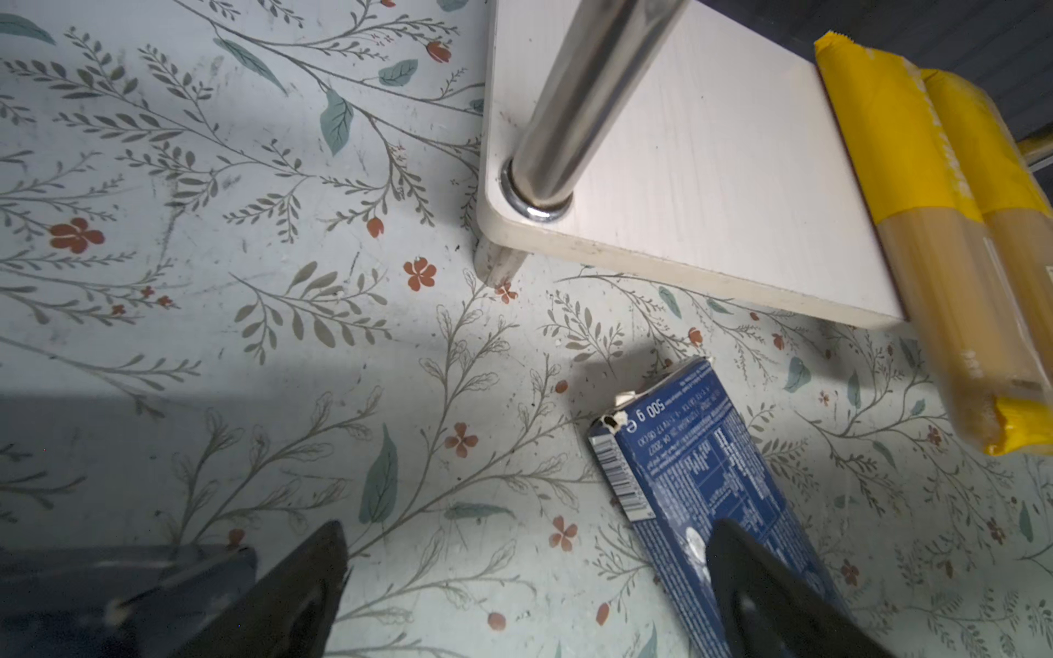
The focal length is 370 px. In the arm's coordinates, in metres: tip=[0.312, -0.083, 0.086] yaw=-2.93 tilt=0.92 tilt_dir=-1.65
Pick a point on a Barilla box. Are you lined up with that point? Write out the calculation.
Barilla box: pixel (685, 471)
Spot straight below the gripper: (467, 521)
Gap right in the image: about 0.090 m
Gap up in the image: about 0.019 m
Image right, in the arm's axes = (cos(yaw), sin(yaw)) = (cos(-2.93), sin(-2.93)) = (-0.978, -0.210)
Image up, in the arm's axes = (-sin(yaw), cos(yaw)) = (0.210, -0.978)
Move = gap right * image right + gap up * image up = 0.090 * (-0.978, -0.210) + 0.019 * (0.210, -0.978) = (-0.084, -0.037) m
Target = tip + move = (0.312, -0.083) + (-0.084, -0.037) = (0.228, -0.120) m
Length of the move = sqrt((-0.084)^2 + (-0.037)^2) = 0.092 m
Lined up (within 0.02 m)? 0.092 >= 0.02, so no
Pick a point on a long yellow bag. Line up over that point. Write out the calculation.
Long yellow bag: pixel (905, 211)
Spot straight below the gripper: (467, 521)
Gap right in the image: about 0.235 m
Gap up in the image: about 0.153 m
Image right, in the arm's axes = (cos(yaw), sin(yaw)) = (cos(-2.93), sin(-2.93)) = (-0.978, -0.210)
Image up, in the arm's axes = (-sin(yaw), cos(yaw)) = (0.210, -0.978)
Move = gap right * image right + gap up * image up = 0.235 * (-0.978, -0.210) + 0.153 * (0.210, -0.978) = (-0.198, -0.199) m
Target = tip + move = (0.312, -0.083) + (-0.198, -0.199) = (0.114, -0.282) m
Length of the move = sqrt((-0.198)^2 + (-0.199)^2) = 0.281 m
Lined up before moving (within 0.02 m)? 0.281 >= 0.02, so no
